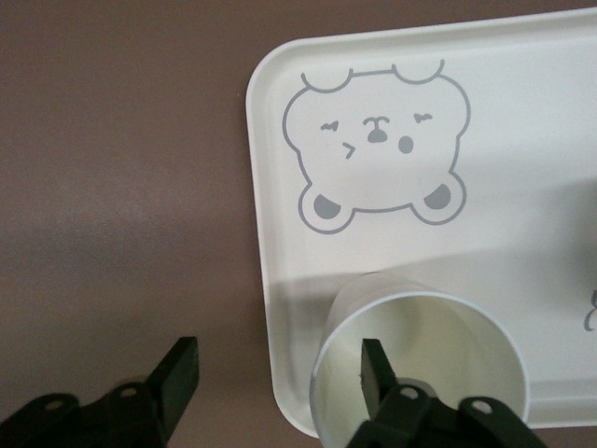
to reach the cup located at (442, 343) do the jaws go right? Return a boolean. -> True
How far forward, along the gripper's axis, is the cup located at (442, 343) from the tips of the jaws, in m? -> The cup located at (442, 343): 0.027 m.
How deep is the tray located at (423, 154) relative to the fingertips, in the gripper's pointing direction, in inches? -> That'd be 1.8 in.
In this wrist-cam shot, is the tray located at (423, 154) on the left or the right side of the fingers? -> Right.
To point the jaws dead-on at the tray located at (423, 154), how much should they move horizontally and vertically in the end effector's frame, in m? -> It's 0.079 m to the right and 0.100 m up.
